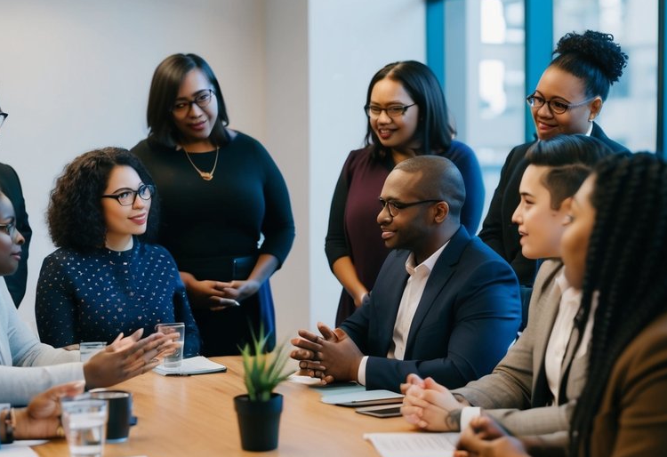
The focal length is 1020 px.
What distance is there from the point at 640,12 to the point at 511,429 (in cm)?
453

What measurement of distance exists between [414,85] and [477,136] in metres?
3.30

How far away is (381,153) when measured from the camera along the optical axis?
4.27 meters

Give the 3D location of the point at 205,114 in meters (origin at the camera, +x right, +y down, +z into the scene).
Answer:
(-0.53, -0.47, 4.17)

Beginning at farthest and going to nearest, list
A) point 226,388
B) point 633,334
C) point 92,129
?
point 92,129, point 226,388, point 633,334

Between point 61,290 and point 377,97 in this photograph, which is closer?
point 61,290

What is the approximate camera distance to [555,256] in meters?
2.74

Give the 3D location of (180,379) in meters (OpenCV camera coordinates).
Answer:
(-0.48, 0.47, 3.16)

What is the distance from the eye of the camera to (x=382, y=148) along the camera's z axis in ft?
14.0

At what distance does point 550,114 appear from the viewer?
3.84 meters

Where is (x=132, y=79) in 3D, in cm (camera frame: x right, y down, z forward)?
(-129, -96, 651)

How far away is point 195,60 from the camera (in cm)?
415

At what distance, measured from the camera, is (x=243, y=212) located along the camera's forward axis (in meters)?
4.29

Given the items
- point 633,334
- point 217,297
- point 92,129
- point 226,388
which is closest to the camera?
point 633,334

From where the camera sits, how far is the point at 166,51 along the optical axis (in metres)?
6.64

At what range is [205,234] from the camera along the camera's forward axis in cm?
425

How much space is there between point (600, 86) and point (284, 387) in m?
1.74

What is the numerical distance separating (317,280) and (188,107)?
2.88 meters

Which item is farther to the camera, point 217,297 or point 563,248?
point 217,297

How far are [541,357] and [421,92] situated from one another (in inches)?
69.8

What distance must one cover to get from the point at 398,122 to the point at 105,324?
1482 millimetres

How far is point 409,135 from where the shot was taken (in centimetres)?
418

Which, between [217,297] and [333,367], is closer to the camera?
[333,367]
